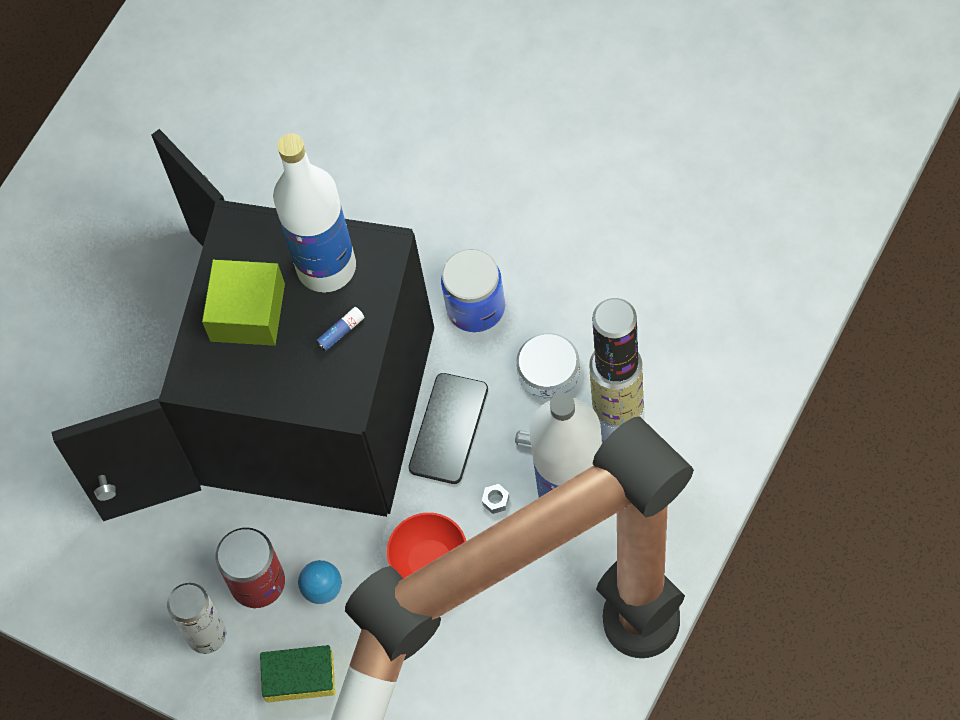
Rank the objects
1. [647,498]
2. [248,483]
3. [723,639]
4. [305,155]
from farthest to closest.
[723,639], [248,483], [305,155], [647,498]

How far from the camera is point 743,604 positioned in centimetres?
375.4

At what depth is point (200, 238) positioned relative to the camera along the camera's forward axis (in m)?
3.223

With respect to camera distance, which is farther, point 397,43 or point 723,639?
point 723,639

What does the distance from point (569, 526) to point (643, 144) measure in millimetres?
903

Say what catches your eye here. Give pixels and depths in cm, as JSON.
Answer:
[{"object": "can", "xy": [615, 339], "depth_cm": 273.7}, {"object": "box", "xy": [243, 302], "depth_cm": 283.4}]

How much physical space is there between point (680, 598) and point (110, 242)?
0.988 metres

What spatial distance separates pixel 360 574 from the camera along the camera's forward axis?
9.945 ft

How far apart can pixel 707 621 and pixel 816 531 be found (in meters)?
0.238

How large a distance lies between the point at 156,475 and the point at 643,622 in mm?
670

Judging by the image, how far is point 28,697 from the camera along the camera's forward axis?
3.779 metres

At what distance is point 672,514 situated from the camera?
303.4cm

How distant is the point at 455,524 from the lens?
300.7 centimetres

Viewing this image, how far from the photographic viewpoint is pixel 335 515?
306.9 centimetres

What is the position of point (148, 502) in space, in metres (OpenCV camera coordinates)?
(-0.441, 0.190, 3.078)

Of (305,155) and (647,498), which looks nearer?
(647,498)

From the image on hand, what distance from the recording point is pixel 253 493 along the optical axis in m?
3.088

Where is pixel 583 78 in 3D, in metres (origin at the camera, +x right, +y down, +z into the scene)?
(0.149, -0.405, 3.325)
